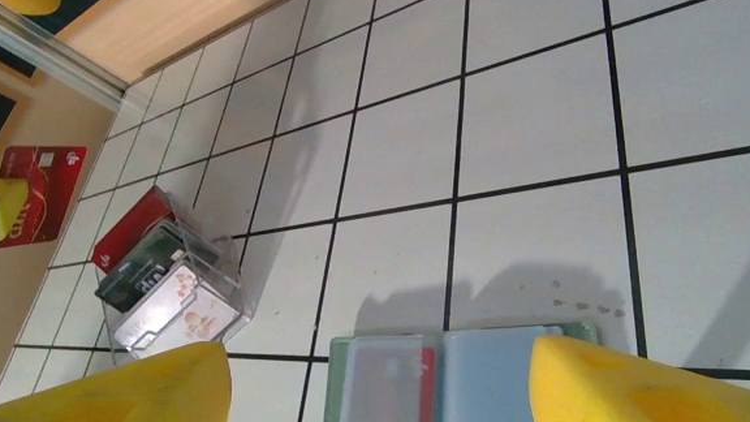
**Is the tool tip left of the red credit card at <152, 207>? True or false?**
false

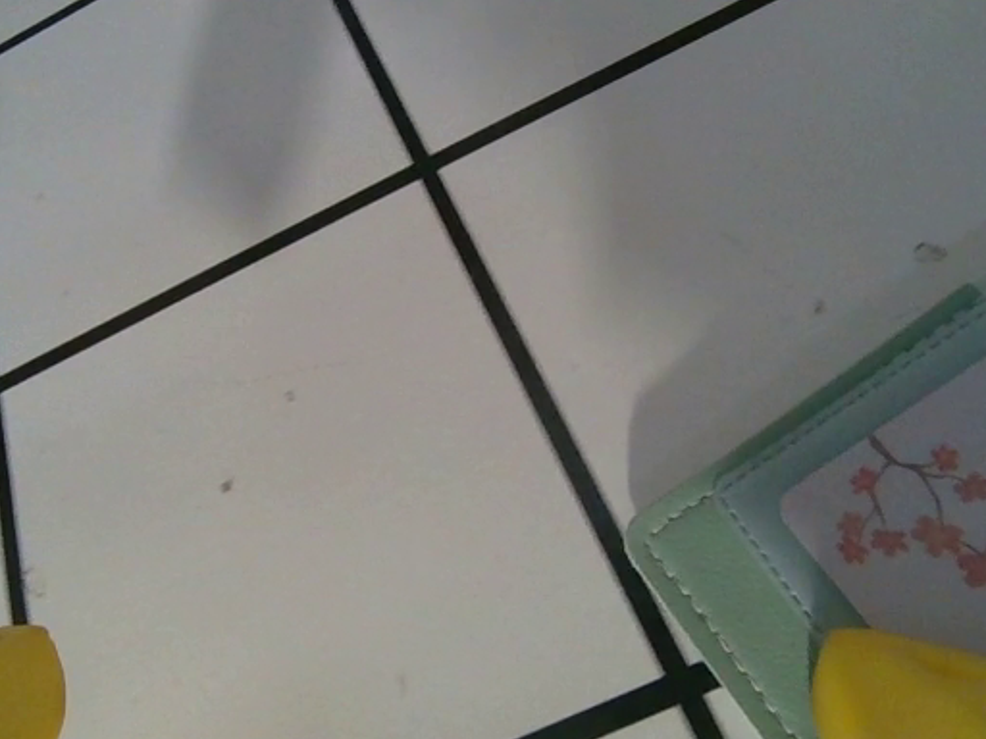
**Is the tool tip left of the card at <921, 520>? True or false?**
true

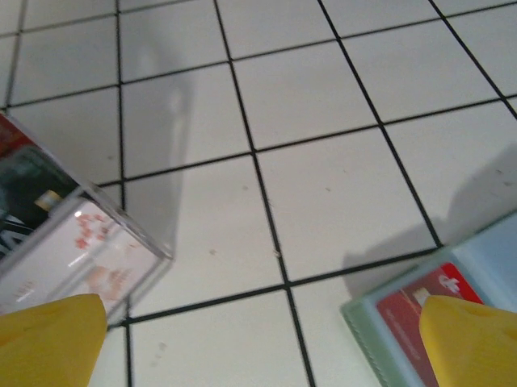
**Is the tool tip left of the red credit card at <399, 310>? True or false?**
true

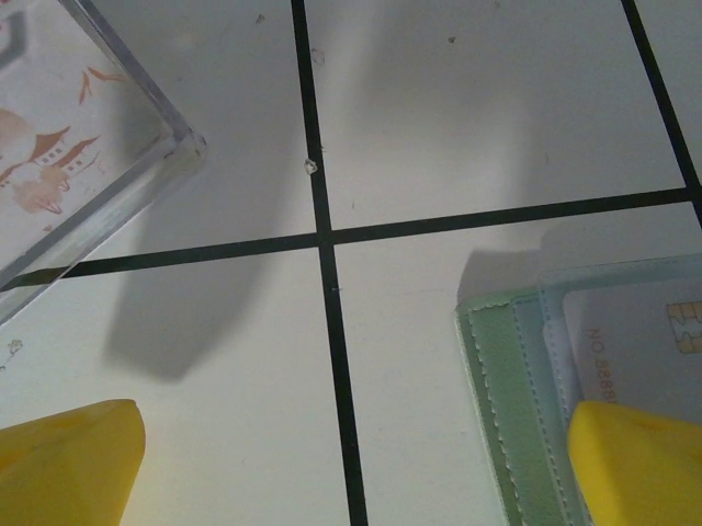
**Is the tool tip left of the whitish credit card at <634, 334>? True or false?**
true

